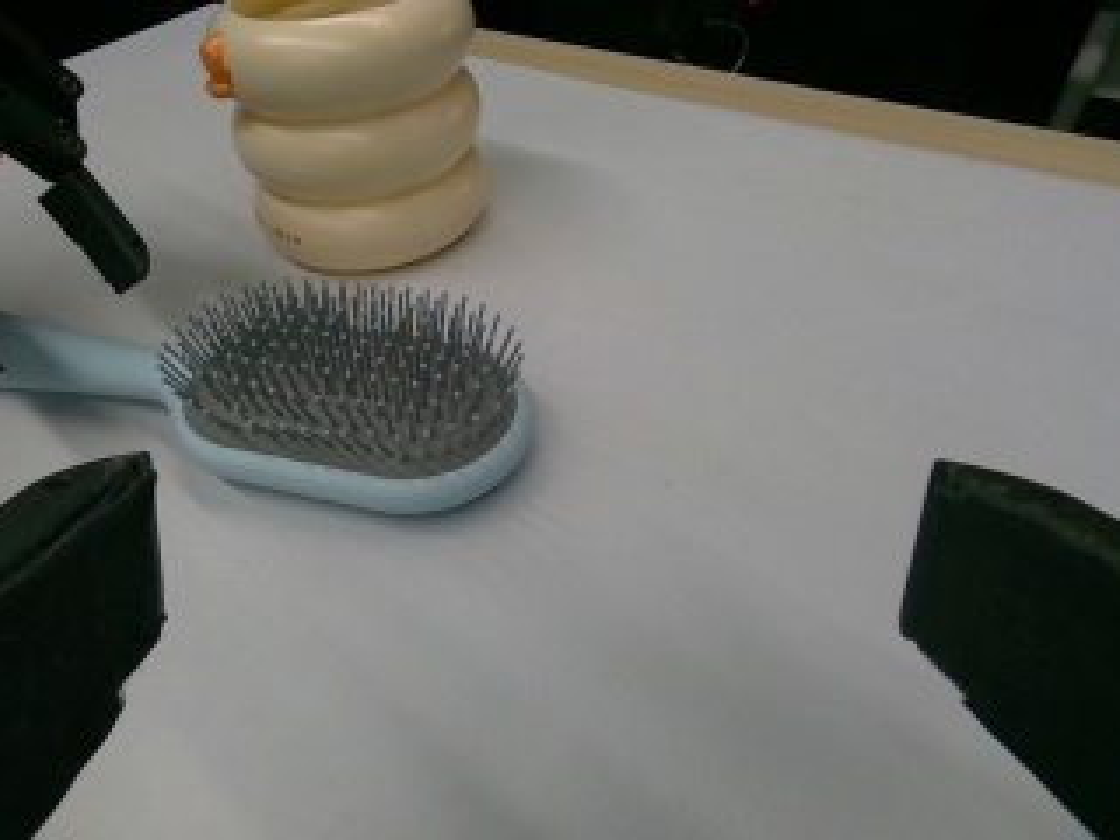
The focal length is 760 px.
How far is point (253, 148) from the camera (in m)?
0.291
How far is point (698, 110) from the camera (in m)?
0.404
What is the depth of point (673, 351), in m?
0.266
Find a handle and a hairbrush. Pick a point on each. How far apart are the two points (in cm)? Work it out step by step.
Handle: pixel (61, 358), depth ≈ 26.6 cm
Hairbrush: pixel (337, 390), depth ≈ 22.9 cm
Gap across the image ≈ 10.4 cm
Depth gap = 26.6 - 22.9 = 3.7 cm
Distance = √(gap across the image² + depth gap²) = √(10.4² + 3.7²) = 11.0 cm
